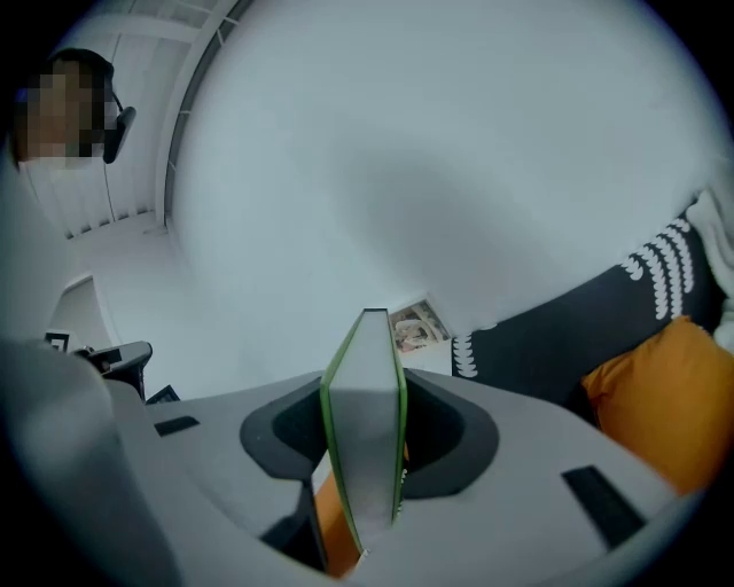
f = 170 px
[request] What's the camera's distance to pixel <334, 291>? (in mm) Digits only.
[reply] 555
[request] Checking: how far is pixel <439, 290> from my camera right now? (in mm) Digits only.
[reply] 407
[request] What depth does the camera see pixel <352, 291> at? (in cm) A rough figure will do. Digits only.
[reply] 52
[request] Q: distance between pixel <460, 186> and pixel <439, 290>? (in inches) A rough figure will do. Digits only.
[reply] 9
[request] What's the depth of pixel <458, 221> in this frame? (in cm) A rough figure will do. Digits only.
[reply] 33
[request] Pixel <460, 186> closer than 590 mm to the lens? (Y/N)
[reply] Y
